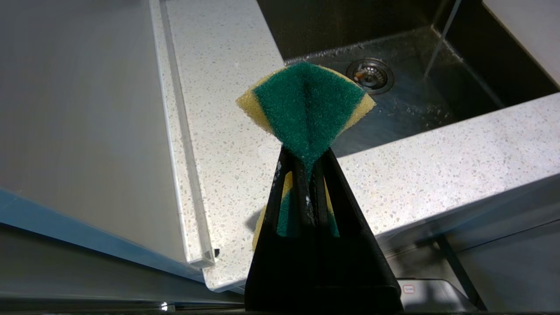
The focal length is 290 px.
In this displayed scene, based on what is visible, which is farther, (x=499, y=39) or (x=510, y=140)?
(x=499, y=39)

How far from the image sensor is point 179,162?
30.1 cm

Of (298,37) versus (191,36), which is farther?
(298,37)

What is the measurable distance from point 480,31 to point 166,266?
67.8 centimetres

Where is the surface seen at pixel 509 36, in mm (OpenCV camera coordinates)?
(399, -216, 493)

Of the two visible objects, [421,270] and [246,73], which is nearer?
[246,73]

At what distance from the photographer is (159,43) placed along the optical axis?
0.390 m

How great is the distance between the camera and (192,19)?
46.8cm

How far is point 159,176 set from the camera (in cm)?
25.2

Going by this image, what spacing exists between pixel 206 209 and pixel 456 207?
0.278 m

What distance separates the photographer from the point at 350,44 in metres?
0.668

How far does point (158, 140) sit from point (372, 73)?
1.645 feet

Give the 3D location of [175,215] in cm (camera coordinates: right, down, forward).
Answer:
(-9.6, 5.0, 26.2)

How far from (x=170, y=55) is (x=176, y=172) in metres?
0.196

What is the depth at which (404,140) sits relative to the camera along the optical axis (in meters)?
0.350

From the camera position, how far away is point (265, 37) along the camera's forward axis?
17.22 inches

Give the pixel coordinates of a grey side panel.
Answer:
(78, 110)

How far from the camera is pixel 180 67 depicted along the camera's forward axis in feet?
1.365
